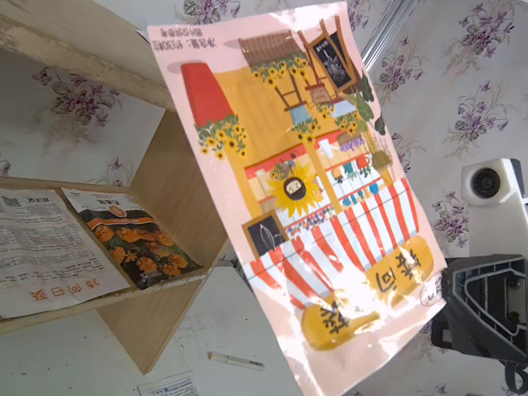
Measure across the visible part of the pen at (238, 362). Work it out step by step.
True span ≈ 13.0 cm
Edges: (207, 355), (265, 368)
Span in pixels = √((265 - 207)² + (368 - 355)²) = 59 px
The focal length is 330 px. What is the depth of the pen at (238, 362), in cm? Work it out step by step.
Depth = focal length · true span / span in pixels = 330 · 13.0 / 59 = 72.7 cm
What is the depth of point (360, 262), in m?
0.19
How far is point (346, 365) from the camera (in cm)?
17.3
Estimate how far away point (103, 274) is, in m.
0.35
